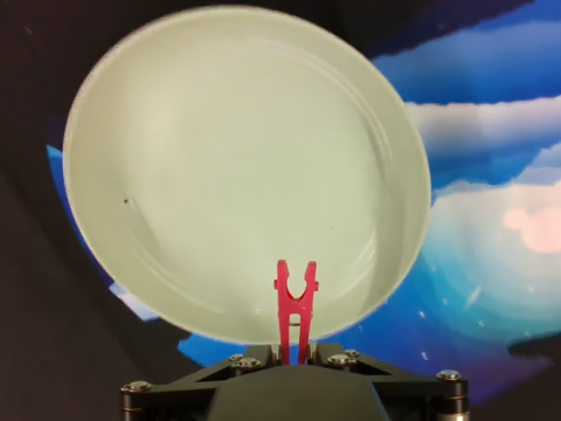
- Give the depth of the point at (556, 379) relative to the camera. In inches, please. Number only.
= 13.7
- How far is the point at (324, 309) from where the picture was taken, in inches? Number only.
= 12.9
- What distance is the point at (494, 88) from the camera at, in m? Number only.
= 0.271
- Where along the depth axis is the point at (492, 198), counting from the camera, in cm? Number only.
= 29.8
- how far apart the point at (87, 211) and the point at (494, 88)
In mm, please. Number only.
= 236
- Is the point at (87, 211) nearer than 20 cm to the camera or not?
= nope
